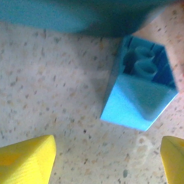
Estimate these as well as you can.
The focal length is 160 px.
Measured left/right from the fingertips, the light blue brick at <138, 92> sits 1.6 centimeters right.
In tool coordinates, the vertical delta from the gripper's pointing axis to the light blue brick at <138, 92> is 3.3 centimeters up.
